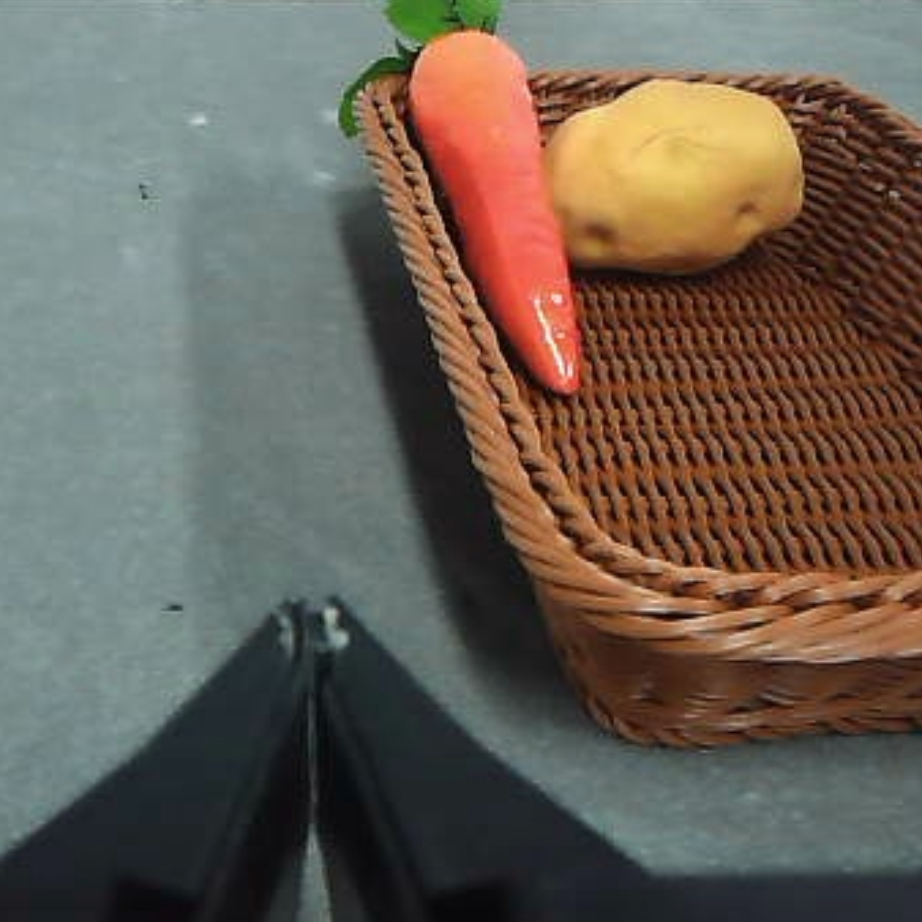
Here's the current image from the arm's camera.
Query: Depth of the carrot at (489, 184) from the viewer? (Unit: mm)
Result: Estimated at 391 mm.
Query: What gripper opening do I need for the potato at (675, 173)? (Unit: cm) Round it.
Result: Roughly 9 cm.
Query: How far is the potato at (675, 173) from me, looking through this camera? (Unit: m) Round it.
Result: I'd say 0.40 m.
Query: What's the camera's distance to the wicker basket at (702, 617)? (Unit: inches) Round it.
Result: Maybe 9 in.
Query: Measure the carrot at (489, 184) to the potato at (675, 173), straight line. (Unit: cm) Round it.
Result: Approximately 6 cm.
